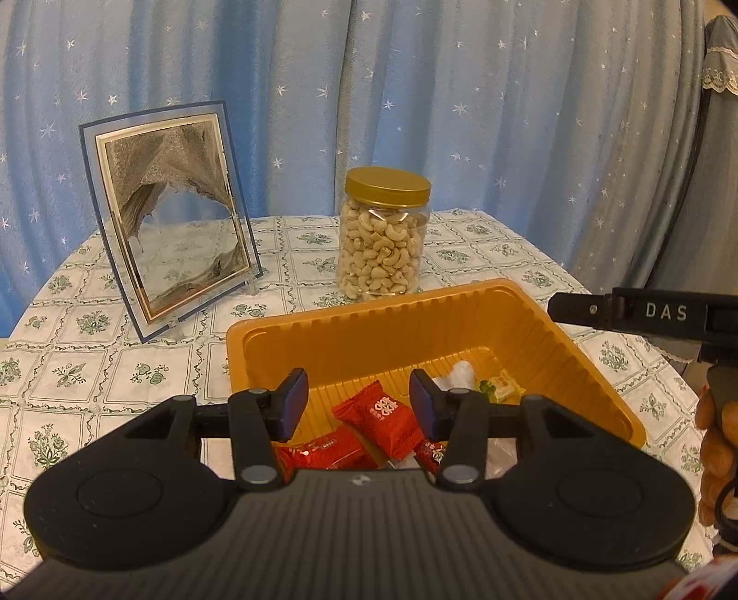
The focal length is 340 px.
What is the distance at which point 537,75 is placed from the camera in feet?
2.053

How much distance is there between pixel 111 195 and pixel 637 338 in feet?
2.116

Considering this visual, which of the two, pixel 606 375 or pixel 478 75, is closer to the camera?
pixel 606 375

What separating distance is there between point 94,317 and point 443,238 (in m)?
0.532

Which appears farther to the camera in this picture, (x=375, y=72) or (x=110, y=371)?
(x=375, y=72)

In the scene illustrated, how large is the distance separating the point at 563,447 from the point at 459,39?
27.75 inches

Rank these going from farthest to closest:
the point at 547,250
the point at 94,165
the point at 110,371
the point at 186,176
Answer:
the point at 547,250 > the point at 186,176 > the point at 110,371 > the point at 94,165

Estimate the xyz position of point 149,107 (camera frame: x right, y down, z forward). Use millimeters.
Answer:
(-367, -321, 454)

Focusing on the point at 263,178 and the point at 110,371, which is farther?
the point at 263,178

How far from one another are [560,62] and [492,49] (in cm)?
26.8

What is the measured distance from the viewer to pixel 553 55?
23.21 inches

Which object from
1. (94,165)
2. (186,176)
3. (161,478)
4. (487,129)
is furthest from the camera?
(487,129)

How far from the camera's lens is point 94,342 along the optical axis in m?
0.288

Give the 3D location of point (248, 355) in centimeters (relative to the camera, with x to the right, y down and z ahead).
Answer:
(-8.1, 4.6, 23.8)

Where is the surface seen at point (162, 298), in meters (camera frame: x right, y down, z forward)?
(-0.197, 0.007, 0.303)

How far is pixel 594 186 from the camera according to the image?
2.800ft

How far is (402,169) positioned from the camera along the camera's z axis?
2.247 ft

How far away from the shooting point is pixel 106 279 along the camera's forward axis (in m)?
0.380

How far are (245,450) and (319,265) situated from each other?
40.1 centimetres

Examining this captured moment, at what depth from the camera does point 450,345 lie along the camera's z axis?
0.322 m

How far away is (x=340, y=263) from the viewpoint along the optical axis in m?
0.399

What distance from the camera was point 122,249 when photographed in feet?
0.858

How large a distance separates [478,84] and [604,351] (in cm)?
53.5
